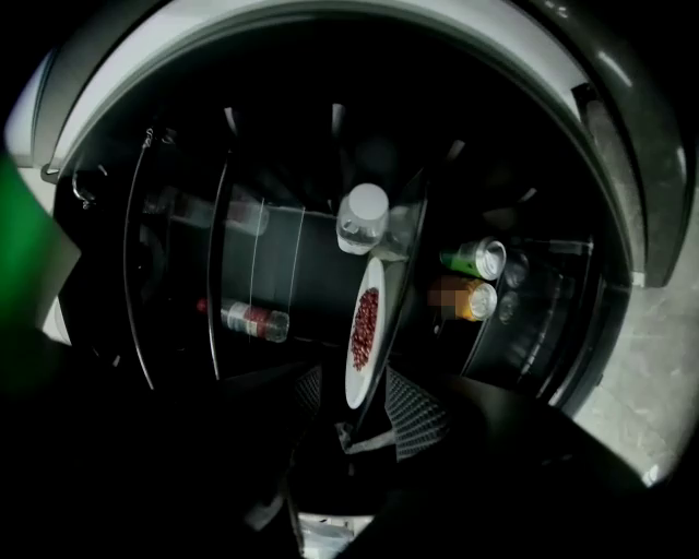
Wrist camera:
* **farther item, pixel (x=304, y=290) vs the white-capped bottle at (x=363, y=213):** pixel (x=304, y=290)
* **camera range to pixel (x=480, y=305) (inches):** 7.9
* **depth to pixel (x=284, y=218) (inches):** 12.2
* **closest between pixel (x=472, y=257) and pixel (x=311, y=278):** pixel (x=472, y=257)
